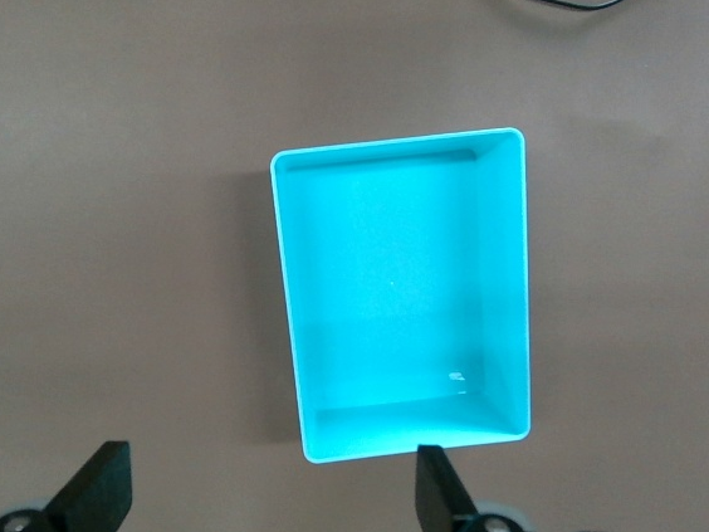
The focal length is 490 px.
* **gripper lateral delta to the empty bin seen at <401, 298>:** 12.5 centimetres to the right
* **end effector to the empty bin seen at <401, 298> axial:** 42.2 centimetres
